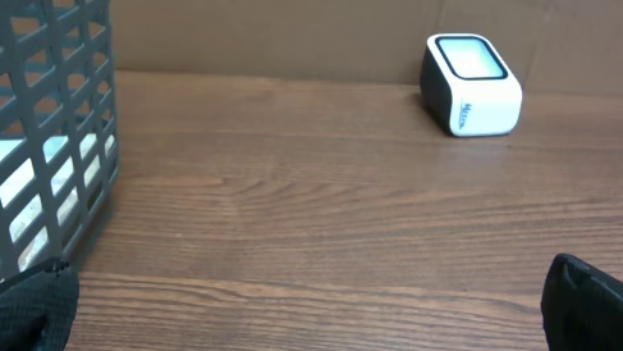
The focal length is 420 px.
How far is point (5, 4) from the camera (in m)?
0.176
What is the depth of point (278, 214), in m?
0.365
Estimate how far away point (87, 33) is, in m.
0.256
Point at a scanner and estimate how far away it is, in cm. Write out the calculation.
Location: (472, 86)
Edge pixels: (420, 85), (520, 85)
Span in pixels = 520 - 420 = 100 px
Real span ~ 11.8 cm
Distance = focal length * real span / span in pixels = 420 * 11.8 / 100 = 49.6 cm
